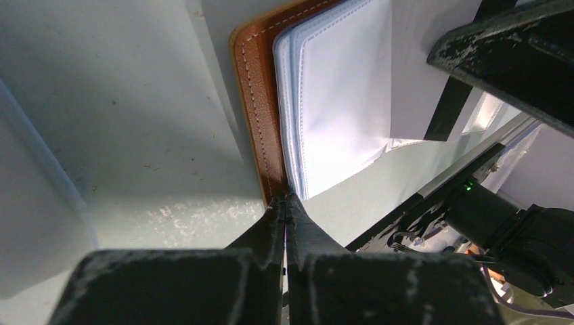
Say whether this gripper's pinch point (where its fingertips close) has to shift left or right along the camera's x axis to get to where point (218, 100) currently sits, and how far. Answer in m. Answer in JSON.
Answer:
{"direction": "left", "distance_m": 0.023}

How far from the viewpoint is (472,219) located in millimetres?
332

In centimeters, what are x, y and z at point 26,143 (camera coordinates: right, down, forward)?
(-6.7, -0.5, 7.3)

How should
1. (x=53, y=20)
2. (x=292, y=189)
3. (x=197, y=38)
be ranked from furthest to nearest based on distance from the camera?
(x=292, y=189) → (x=197, y=38) → (x=53, y=20)

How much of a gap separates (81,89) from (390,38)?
0.12 m

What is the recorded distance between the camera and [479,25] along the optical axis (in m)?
0.12

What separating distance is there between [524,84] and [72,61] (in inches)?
6.28

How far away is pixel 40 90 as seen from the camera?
69 millimetres

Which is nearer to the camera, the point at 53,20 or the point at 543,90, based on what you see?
the point at 53,20

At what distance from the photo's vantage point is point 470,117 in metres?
0.15

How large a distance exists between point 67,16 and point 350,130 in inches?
4.39

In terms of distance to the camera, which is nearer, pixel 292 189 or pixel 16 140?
pixel 16 140

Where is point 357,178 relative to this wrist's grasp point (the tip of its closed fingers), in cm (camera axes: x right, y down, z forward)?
(4.8, -0.9, 4.8)

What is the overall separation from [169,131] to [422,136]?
5.08 inches

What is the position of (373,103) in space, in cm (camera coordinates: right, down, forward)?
(4.1, -2.9, 14.1)

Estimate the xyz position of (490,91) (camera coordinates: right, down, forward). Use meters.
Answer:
(0.088, -0.031, 0.126)

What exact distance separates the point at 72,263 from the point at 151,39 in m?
0.08

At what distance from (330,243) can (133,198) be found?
0.228 feet

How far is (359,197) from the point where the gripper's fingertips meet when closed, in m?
0.09

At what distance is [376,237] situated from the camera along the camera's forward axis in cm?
29.5

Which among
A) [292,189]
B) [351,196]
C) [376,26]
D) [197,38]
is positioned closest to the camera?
[197,38]

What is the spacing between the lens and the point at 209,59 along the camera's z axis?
3.54 inches

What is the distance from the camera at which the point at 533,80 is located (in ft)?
0.39

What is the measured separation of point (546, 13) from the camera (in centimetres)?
10.6

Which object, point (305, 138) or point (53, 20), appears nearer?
point (53, 20)

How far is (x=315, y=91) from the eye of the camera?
11.1 centimetres

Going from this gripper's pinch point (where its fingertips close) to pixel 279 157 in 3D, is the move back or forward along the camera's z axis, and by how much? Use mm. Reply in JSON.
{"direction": "back", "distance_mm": 21}
